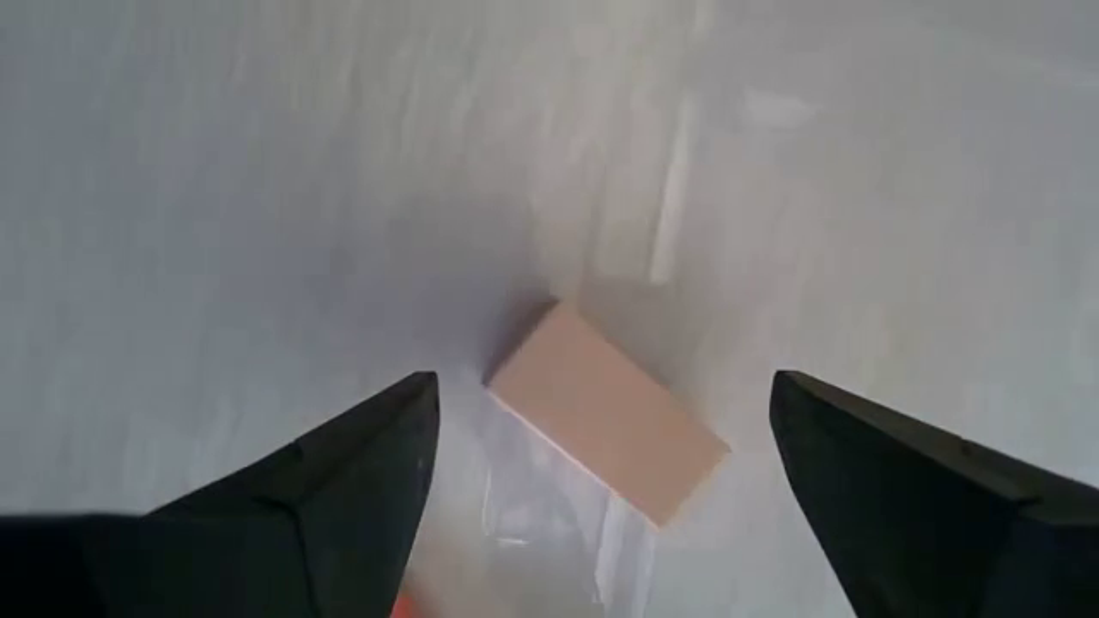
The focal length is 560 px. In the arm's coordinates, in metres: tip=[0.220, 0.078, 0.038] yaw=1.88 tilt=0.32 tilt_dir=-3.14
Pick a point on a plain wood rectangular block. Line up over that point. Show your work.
Plain wood rectangular block: pixel (605, 412)
Spot straight below the gripper: (577, 376)
Gap right in the image ≈ 0.008 m
Gap up in the image ≈ -0.009 m
Image right, in the arm's axes = (cos(yaw), sin(yaw)) = (cos(1.88), sin(1.88)) = (-0.304, 0.953)
Image up, in the arm's axes = (-sin(yaw), cos(yaw)) = (-0.953, -0.304)
Move = gap right × image right + gap up × image up = 0.008 × (-0.304, 0.953) + (-0.009) × (-0.953, -0.304) = (0.006, 0.010) m
Target = tip + move = (0.220, 0.078) + (0.006, 0.010) = (0.226, 0.088) m
Distance to move = √(0.006² + 0.010²) = 0.012 m
Lined up before moving (within 0.02 m)? 0.012 < 0.02, so yes
